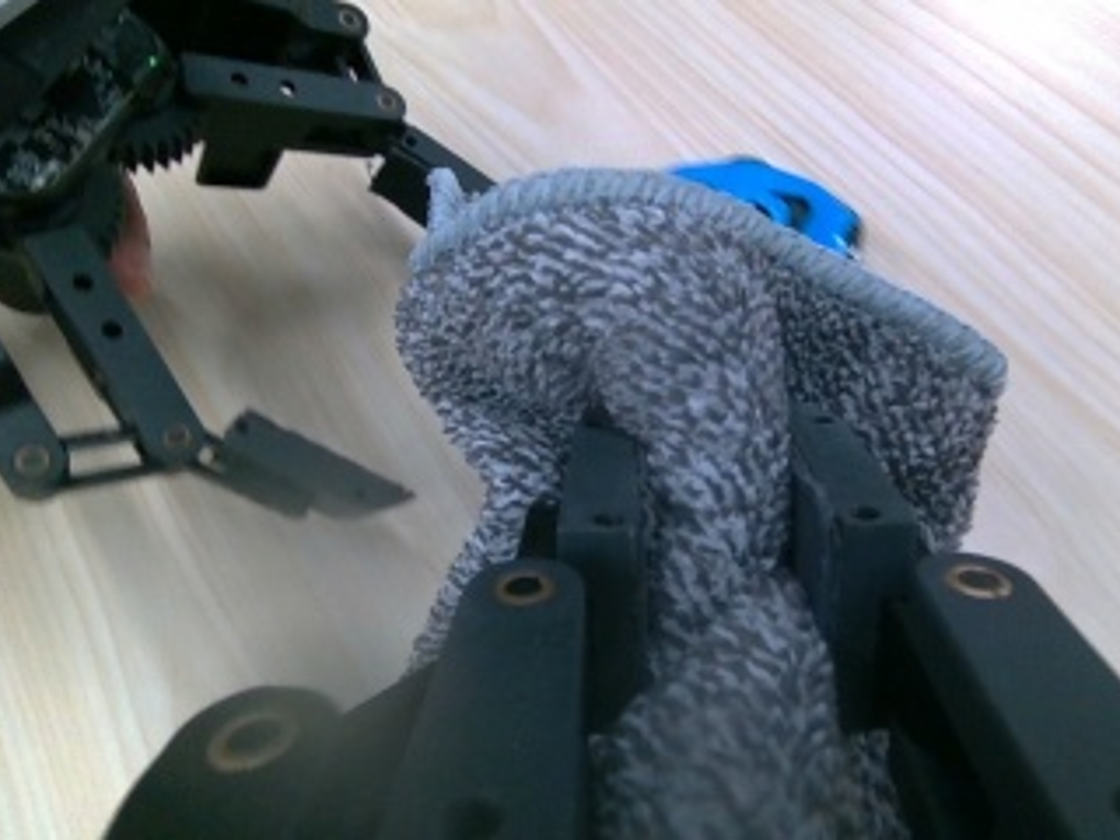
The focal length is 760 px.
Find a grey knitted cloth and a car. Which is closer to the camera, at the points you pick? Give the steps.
Grey knitted cloth: pixel (684, 330), depth: about 8.6 cm
Car: pixel (771, 190), depth: about 20.5 cm
Compare the depths: 8.6 < 20.5
Closer to the camera: grey knitted cloth
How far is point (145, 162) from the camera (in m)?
0.166
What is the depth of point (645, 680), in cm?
7.5
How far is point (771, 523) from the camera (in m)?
0.084
